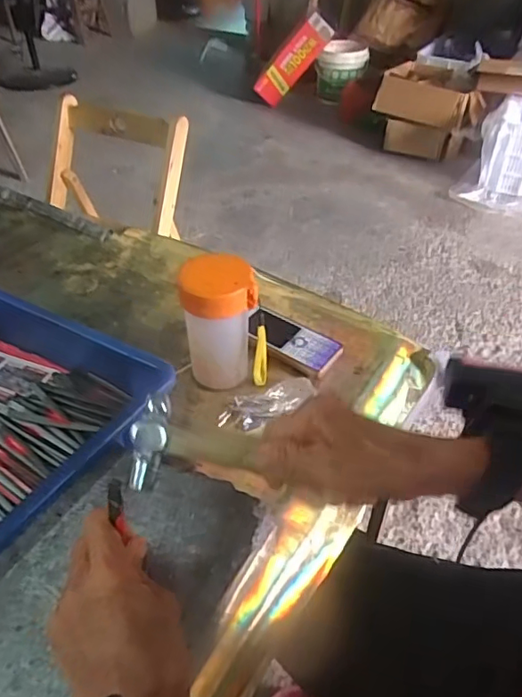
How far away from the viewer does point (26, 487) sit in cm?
43.9

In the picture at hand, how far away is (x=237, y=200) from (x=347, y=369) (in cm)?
153.9

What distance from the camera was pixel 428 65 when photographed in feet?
7.803

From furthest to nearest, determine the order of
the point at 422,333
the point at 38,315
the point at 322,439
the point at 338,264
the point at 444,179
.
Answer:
the point at 444,179 → the point at 338,264 → the point at 422,333 → the point at 38,315 → the point at 322,439

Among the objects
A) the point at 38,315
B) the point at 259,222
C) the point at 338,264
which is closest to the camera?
the point at 38,315

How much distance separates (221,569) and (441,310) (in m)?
1.335

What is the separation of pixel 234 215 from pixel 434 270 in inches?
28.32

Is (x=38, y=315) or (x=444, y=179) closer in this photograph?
(x=38, y=315)

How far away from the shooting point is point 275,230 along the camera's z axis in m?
1.887

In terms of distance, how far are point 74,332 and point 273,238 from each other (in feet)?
4.569

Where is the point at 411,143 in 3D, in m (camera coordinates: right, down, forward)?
(0.652, -0.888, 2.354)

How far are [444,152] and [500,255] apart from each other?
873 millimetres

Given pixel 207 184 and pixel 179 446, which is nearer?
pixel 179 446

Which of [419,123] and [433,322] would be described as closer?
[433,322]

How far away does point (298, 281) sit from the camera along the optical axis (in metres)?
1.691

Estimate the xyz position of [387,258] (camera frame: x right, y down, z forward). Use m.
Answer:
(0.412, -0.290, 1.757)

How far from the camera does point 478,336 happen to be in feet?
4.781

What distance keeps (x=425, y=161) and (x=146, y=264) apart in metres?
1.899

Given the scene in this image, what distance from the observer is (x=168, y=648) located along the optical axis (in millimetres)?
266

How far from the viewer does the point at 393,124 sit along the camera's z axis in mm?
2303

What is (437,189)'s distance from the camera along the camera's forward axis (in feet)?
6.842

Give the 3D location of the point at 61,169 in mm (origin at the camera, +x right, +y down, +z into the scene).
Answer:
(-465, -417, 1267)

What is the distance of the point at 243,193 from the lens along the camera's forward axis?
2030 mm
